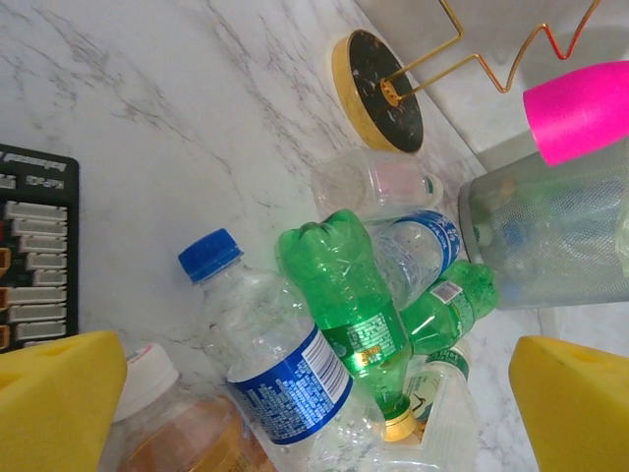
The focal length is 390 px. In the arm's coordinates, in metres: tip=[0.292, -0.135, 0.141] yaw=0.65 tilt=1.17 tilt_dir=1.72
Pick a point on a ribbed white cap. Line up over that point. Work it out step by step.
Ribbed white cap: at (151, 373)
Spot straight below the gripper: (148, 371)
Error right in the picture: about 0.002 m
Error up in the picture: about 0.000 m
Picture right, in the arm's axes = (cos(yaw), sin(yaw)) = (cos(0.65), sin(0.65)) = (0.796, 0.605)
Picture up, in the arm's axes = (-sin(yaw), cos(yaw)) = (-0.605, 0.796)
Move = error right * picture right + error up * picture up = 0.002 * (0.796, 0.605) + 0.000 * (-0.605, 0.796) = (0.002, 0.001) m
Target = tip + move = (0.292, -0.135) + (0.002, 0.001) = (0.294, -0.134) m
Distance to move = sqrt(0.002^2 + 0.001^2) = 0.002 m
Lined up before the move (within 0.02 m)? 0.002 < 0.02, so yes
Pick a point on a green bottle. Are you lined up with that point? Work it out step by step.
Green bottle: at (464, 295)
Spot straight below the gripper: (148, 371)
Error right in the picture: about 0.269 m
Error up in the picture: about 0.082 m
Picture right, in the arm's axes = (cos(yaw), sin(yaw)) = (cos(0.65), sin(0.65)) = (0.796, 0.605)
Picture up, in the arm's axes = (-sin(yaw), cos(yaw)) = (-0.605, 0.796)
Move = error right * picture right + error up * picture up = 0.269 * (0.796, 0.605) + 0.082 * (-0.605, 0.796) = (0.165, 0.228) m
Target = tip + move = (0.292, -0.135) + (0.165, 0.228) = (0.457, 0.093) m
Distance to move = sqrt(0.165^2 + 0.228^2) = 0.281 m
Lined up (within 0.02 m)? 0.281 >= 0.02, so no
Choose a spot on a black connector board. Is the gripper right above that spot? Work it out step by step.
Black connector board: at (37, 181)
Spot straight below the gripper: (148, 371)
Error right in the picture: about -0.052 m
Error up in the picture: about 0.072 m
Picture right, in the arm's axes = (cos(yaw), sin(yaw)) = (cos(0.65), sin(0.65)) = (0.796, 0.605)
Picture up, in the arm's axes = (-sin(yaw), cos(yaw)) = (-0.605, 0.796)
Move = error right * picture right + error up * picture up = -0.052 * (0.796, 0.605) + 0.072 * (-0.605, 0.796) = (-0.085, 0.026) m
Target = tip + move = (0.292, -0.135) + (-0.085, 0.026) = (0.207, -0.109) m
Distance to move = sqrt((-0.085)^2 + 0.026^2) = 0.089 m
Lined up (within 0.02 m)? 0.089 >= 0.02, so no
